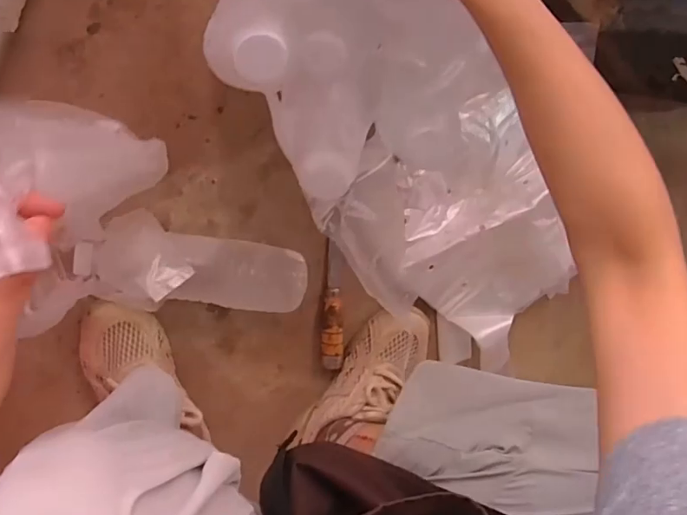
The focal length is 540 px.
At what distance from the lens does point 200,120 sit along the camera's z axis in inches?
19.94

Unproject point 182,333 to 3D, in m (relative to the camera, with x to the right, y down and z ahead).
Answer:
(-0.175, 0.081, 0.559)

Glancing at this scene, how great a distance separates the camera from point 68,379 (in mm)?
509

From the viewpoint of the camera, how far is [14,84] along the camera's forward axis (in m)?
0.42

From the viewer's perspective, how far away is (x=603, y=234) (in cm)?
27.2

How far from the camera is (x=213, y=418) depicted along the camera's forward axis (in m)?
0.60

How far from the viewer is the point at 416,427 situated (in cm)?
47.6

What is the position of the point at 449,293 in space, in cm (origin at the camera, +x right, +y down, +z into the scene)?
(12.9, 4.1, 64.1)

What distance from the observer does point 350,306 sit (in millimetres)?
630

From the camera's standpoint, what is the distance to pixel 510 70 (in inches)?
11.30

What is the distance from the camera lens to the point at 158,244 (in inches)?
18.31
